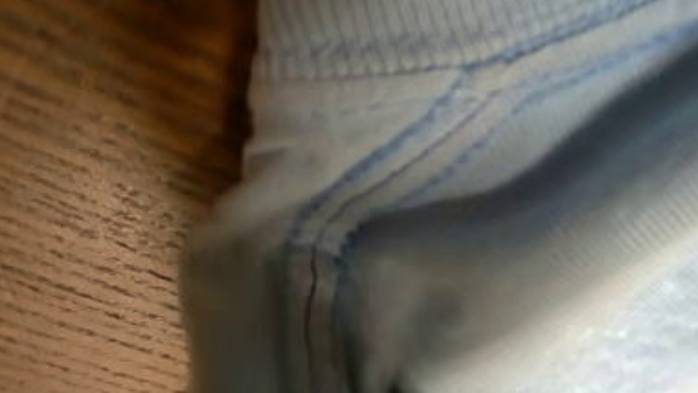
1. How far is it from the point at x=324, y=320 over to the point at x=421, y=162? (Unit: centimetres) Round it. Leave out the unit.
3
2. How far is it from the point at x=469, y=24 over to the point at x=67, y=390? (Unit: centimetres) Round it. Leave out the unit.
9
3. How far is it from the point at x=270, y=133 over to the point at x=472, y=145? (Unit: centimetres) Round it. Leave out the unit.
3
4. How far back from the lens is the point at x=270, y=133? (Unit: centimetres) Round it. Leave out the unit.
8
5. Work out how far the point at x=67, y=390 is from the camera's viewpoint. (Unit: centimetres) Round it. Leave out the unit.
10
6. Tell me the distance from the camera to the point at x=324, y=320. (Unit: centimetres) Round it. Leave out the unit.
9
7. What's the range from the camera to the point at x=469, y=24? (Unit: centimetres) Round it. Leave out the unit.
7
